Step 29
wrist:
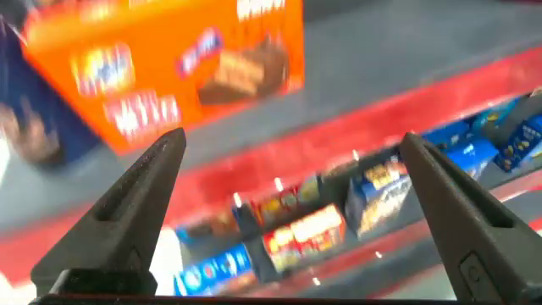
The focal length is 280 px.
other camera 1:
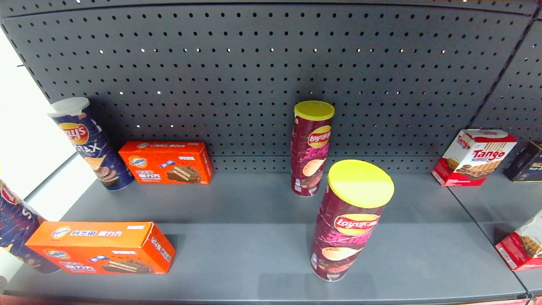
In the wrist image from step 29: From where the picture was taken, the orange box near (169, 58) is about eight inches away.
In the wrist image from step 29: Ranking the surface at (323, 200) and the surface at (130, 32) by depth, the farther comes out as the surface at (323, 200).
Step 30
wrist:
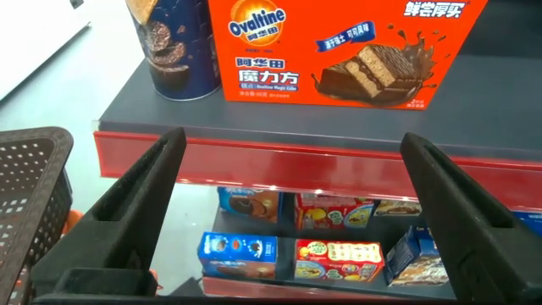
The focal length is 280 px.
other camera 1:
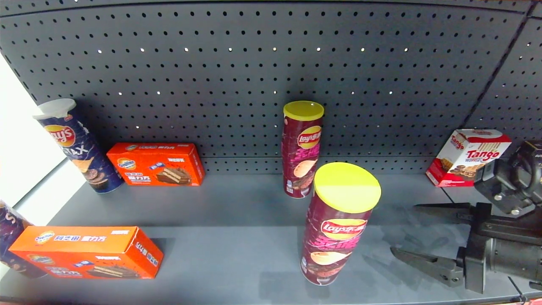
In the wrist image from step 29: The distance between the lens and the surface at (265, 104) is ten inches.
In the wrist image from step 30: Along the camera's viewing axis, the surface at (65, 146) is twelve inches out.
